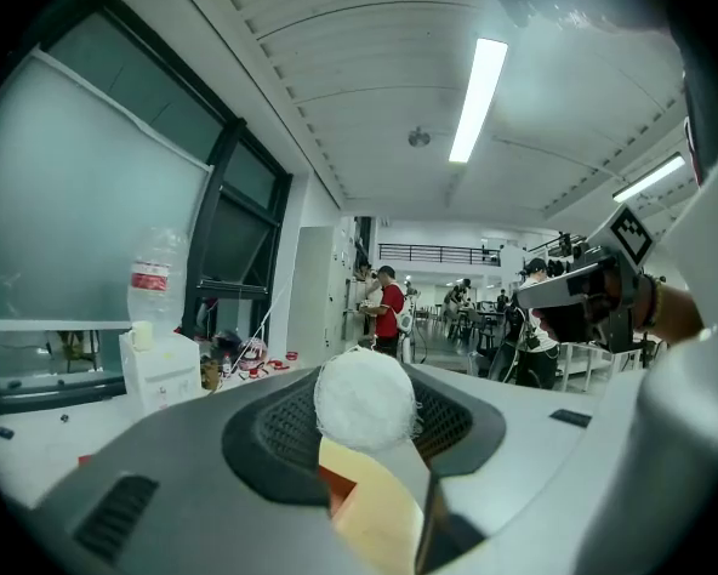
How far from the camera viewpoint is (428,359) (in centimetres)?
263.2

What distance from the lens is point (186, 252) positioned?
98.8 cm

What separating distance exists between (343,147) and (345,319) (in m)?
2.209

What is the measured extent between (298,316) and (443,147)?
8.087ft

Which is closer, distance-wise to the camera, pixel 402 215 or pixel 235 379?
pixel 235 379

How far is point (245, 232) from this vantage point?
5.295 ft

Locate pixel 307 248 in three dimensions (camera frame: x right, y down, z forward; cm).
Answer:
(-54.6, -41.7, 187.6)

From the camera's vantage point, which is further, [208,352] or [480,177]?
[480,177]

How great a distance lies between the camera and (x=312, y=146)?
1760 millimetres

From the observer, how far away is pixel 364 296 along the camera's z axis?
2657mm

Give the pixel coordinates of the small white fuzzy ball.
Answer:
(365,398)

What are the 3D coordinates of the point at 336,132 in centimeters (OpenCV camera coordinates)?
(-24.3, -169.9, 163.9)

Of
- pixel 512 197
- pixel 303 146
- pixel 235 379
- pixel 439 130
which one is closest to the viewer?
pixel 235 379

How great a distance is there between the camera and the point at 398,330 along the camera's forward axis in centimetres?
191.3

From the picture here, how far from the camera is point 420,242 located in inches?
216.66

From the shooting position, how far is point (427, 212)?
2.832m

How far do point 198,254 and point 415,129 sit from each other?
2270 millimetres

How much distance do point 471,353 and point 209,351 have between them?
351.0cm
